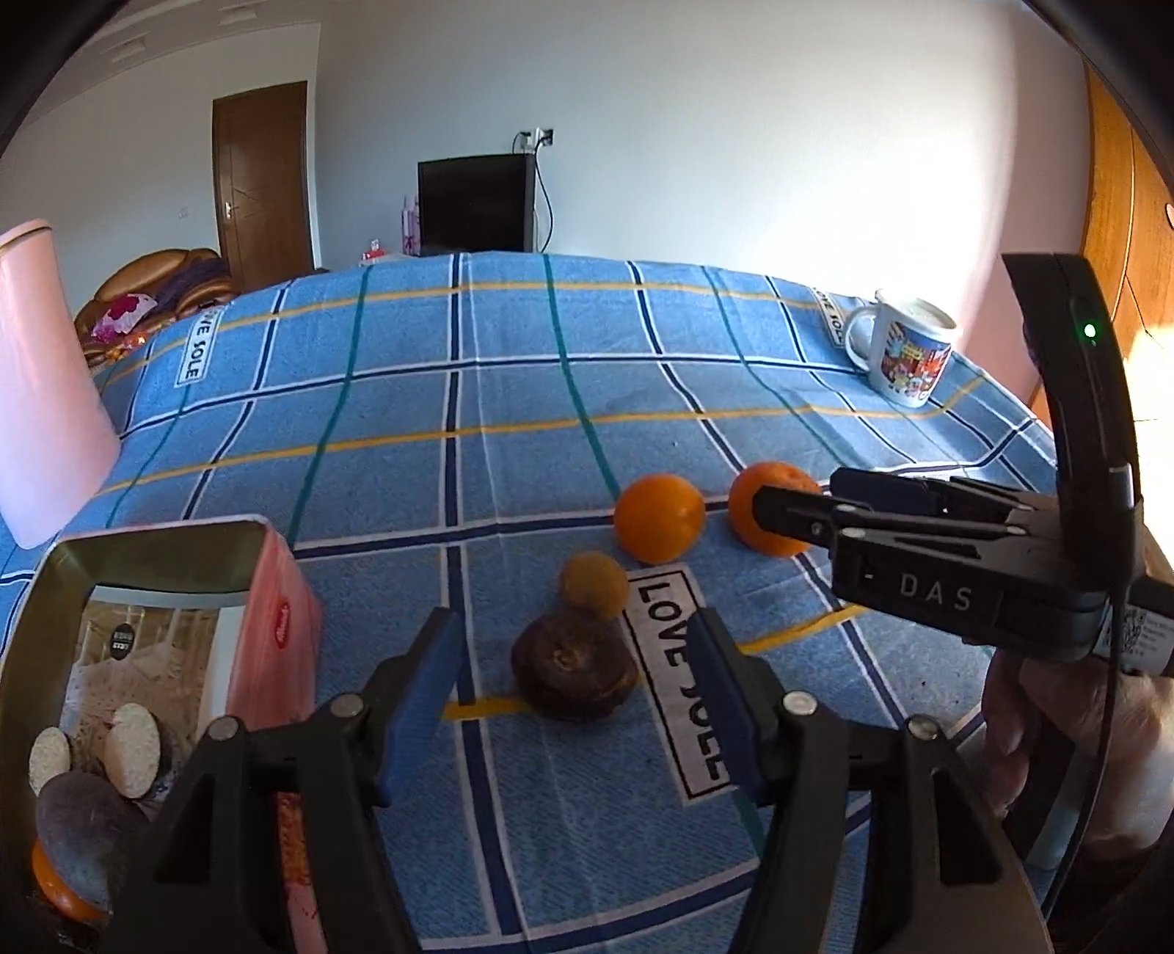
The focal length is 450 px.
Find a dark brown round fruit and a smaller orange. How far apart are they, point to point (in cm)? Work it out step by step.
Dark brown round fruit: pixel (572, 664), depth ≈ 12.5 cm
Smaller orange: pixel (662, 508), depth ≈ 17.2 cm
Offset in the image plane ≈ 5.7 cm
Depth offset = 17.2 - 12.5 = 4.7 cm
Straight-line distance = √(offset in the image plane² + depth offset²) = √(5.7² + 4.7²) = 7.4 cm
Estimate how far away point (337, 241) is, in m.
2.858
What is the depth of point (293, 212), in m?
2.827
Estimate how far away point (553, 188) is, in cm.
136.3
